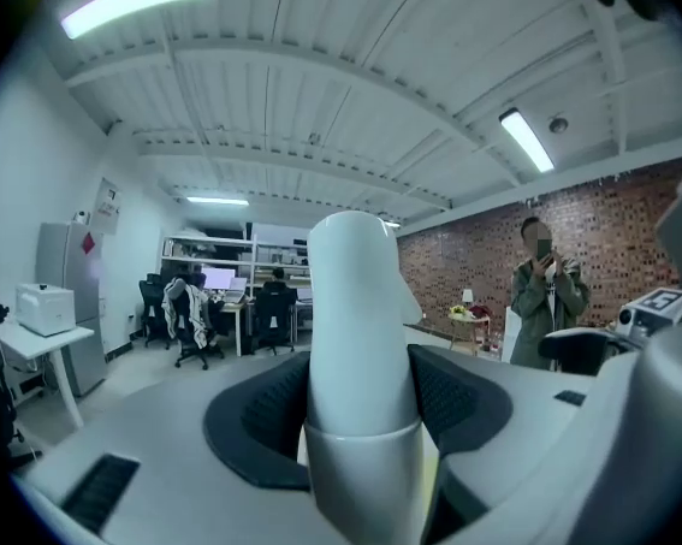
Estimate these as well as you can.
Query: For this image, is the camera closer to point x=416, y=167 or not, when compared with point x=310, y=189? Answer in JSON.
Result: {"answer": true}
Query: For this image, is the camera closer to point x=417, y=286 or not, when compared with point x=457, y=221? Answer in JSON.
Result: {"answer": false}
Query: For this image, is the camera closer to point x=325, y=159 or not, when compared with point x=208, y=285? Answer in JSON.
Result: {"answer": true}
